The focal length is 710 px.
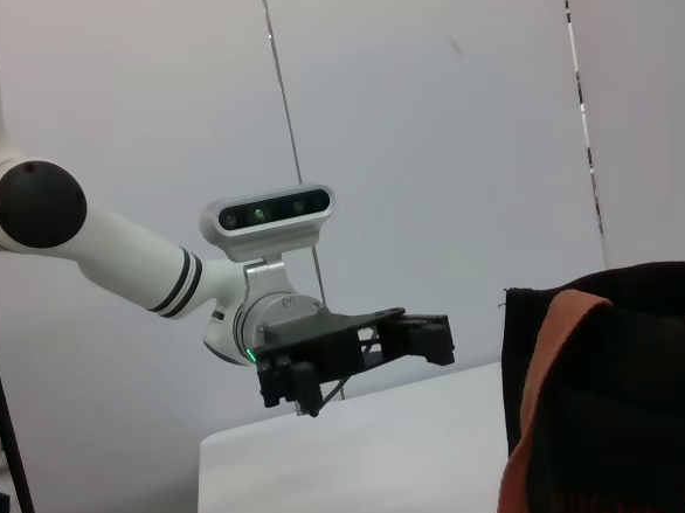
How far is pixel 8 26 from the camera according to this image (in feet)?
2.719

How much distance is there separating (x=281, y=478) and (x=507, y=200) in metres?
0.484

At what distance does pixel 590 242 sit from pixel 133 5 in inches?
26.27

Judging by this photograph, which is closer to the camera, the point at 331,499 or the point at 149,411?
the point at 331,499

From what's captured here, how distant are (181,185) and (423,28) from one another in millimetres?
369

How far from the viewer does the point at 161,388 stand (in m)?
0.877

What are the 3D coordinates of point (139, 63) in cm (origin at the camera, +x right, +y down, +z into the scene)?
(-24.3, -23.2, 85.9)

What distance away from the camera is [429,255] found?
0.941 metres

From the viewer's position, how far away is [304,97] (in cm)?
89.7

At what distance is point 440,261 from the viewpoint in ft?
3.100

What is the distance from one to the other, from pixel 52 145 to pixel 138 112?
0.107 meters

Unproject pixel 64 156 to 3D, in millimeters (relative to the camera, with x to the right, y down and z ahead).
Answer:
(-330, -119, 850)

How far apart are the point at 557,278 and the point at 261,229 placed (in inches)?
22.82

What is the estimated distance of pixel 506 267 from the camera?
96.3cm

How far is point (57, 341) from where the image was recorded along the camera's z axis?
0.851 m

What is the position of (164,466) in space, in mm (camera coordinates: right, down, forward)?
(-221, 262, 884)

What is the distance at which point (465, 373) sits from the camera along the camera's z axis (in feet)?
3.053

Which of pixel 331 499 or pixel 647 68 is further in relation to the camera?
pixel 647 68

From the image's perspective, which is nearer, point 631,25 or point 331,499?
point 331,499

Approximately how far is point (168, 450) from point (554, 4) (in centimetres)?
76.4

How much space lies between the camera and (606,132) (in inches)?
37.60
